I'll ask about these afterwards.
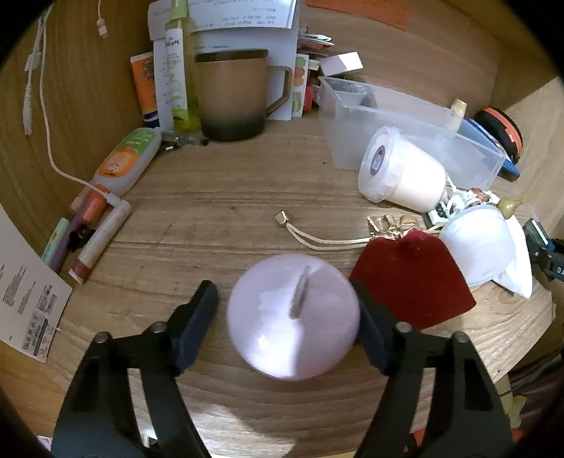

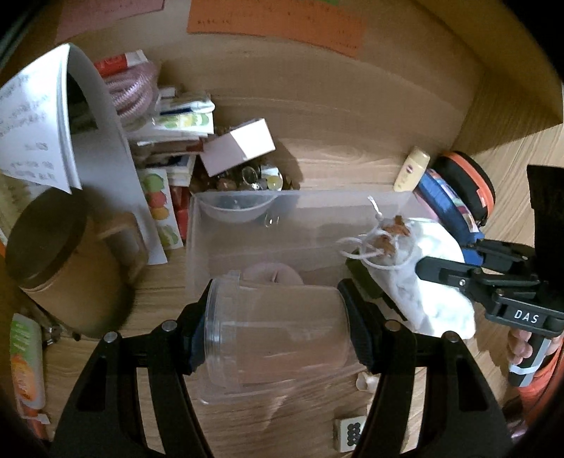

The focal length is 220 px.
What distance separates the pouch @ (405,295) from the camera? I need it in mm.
~134 mm
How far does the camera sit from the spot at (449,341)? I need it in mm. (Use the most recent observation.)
~57 mm
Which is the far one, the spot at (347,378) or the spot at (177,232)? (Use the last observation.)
the spot at (177,232)
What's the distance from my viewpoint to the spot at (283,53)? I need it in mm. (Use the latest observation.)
~189 mm
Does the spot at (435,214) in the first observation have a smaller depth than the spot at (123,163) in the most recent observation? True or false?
false
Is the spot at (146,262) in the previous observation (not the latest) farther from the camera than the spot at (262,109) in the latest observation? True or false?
false
